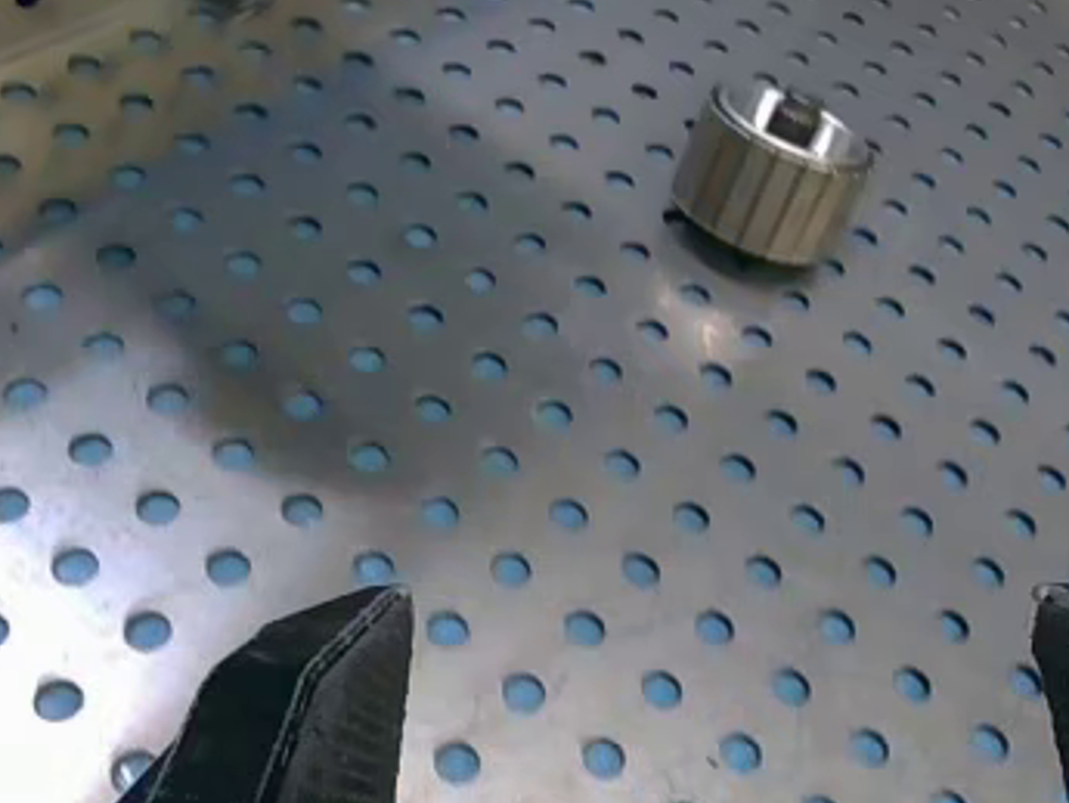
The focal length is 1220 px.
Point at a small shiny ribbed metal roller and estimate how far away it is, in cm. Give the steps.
Position in the image: (769, 172)
Edges: (692, 132), (850, 211)
Size in the image = √((850 - 692)² + (211 - 132)²) = 177 px
Real size ≈ 3.4 cm
Distance from the camera = focal length · real size / size in the image = 1220 · 3.4 / 177 = 23.4 cm
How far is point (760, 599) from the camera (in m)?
0.20
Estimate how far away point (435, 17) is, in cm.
27.1
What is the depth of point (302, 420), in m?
0.20
